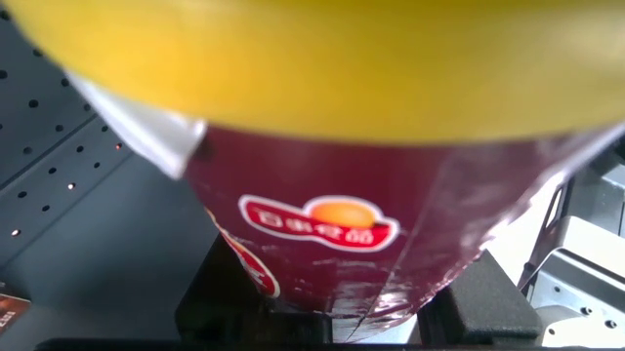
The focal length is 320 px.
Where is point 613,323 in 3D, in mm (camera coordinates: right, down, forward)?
(380, 178, 396)

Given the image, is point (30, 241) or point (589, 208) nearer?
point (30, 241)

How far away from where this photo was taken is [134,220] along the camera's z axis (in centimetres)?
25.9

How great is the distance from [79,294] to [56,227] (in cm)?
5.9

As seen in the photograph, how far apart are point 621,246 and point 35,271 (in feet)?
2.087

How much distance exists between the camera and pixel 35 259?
236 millimetres

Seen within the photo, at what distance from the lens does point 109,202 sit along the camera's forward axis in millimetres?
264

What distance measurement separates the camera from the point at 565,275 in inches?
16.55

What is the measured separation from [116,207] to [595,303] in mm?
563

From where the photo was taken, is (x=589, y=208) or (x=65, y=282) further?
(x=589, y=208)

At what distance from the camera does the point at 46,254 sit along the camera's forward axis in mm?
239

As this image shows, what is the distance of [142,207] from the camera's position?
0.265 metres

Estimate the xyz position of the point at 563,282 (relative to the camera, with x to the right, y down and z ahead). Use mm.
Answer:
(339, 135, 421)

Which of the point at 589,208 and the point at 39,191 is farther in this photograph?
the point at 589,208

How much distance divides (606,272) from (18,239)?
0.625 m

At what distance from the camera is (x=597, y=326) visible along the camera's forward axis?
394 mm

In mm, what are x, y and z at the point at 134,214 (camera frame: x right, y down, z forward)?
(-144, 28, 261)

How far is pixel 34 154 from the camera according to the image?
0.231 meters

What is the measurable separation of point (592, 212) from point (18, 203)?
65.4cm

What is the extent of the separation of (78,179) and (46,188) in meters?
0.022

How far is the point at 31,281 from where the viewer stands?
9.04 inches
